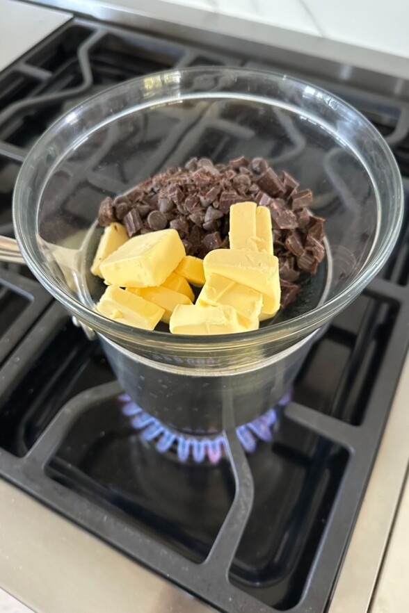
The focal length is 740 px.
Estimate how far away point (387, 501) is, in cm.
46.4
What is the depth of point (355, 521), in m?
0.457
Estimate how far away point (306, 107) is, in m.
0.556
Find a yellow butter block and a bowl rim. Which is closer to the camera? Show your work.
Yellow butter block: at (144, 260), depth ≈ 44.3 cm
Bowl rim: at (207, 341), depth ≈ 39.3 cm
Comparison: 39.3 < 44.3
Answer: bowl rim
